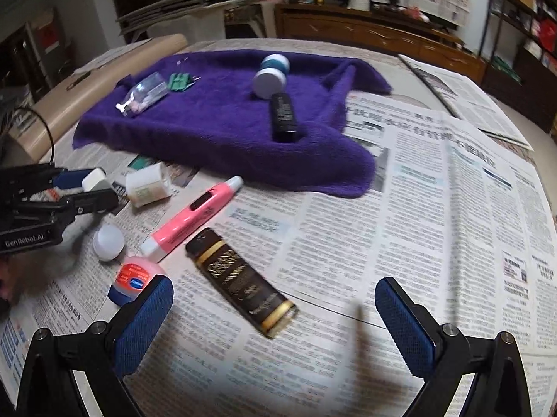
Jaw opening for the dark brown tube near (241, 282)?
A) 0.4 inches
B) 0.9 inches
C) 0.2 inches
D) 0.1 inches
B
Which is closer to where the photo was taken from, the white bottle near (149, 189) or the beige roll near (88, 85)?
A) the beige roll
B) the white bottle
B
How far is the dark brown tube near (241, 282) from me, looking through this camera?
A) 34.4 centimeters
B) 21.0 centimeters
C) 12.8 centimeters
C
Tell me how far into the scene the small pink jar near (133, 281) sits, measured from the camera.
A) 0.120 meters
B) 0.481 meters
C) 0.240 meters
A
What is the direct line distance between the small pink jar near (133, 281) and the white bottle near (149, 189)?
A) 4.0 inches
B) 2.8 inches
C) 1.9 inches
B
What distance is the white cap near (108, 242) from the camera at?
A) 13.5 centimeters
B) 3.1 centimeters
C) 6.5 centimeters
A
